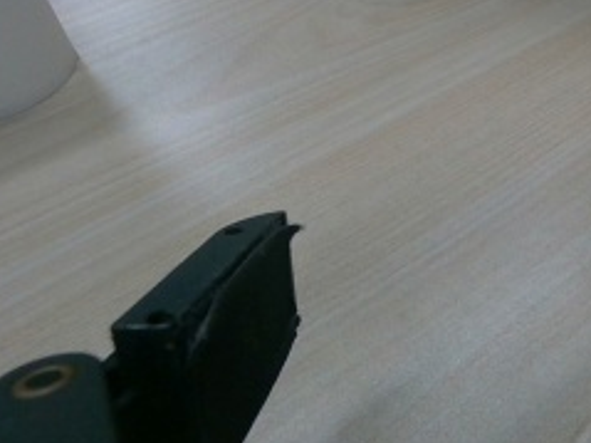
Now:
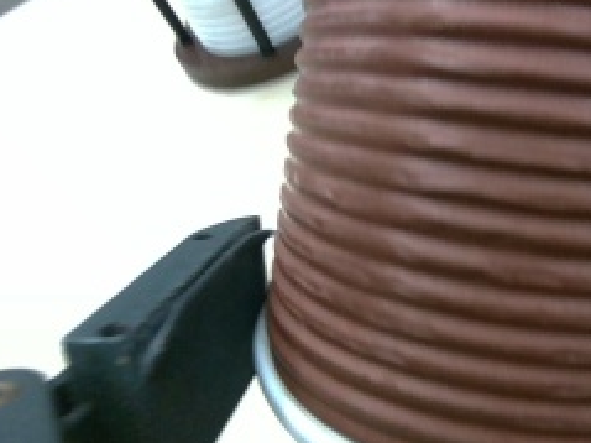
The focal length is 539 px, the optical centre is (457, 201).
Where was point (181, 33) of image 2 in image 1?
out of view
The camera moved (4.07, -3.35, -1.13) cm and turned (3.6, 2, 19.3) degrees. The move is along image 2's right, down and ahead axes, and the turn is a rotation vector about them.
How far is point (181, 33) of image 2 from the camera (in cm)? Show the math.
Match in image 1: out of view, so can't triangulate
Depth by eye ≈ 28.7 cm
